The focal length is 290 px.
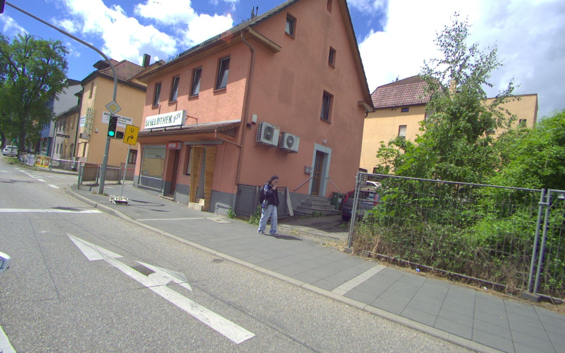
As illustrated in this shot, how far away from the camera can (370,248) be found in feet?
23.0

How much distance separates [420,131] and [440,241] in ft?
8.38

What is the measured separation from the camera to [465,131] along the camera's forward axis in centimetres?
784

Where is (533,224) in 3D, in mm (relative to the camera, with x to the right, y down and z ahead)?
(4989, 768, 5805)

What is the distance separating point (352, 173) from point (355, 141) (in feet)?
5.72

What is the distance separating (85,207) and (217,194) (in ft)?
14.0

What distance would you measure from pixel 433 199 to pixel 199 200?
8.77m

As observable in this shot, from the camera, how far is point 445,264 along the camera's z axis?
6.24m

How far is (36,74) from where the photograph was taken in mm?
28207

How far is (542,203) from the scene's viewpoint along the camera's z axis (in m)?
5.71

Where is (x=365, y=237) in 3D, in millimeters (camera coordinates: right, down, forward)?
(1996, 1245, 7080)

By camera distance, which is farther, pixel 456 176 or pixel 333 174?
pixel 333 174

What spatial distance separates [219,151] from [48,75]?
3090cm

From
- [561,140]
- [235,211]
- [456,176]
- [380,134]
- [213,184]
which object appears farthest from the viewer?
[380,134]

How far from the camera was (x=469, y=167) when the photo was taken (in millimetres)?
7946

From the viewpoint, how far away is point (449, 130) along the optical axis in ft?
27.0

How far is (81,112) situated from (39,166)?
23.0 ft

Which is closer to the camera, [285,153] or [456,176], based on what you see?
[456,176]

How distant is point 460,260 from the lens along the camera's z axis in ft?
19.5

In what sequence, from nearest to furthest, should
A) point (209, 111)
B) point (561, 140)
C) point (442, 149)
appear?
1. point (561, 140)
2. point (442, 149)
3. point (209, 111)

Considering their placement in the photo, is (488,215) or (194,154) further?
(194,154)

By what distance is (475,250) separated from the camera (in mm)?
5784

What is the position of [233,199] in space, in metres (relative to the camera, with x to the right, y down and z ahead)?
(-1.84, 0.51, 10.58)
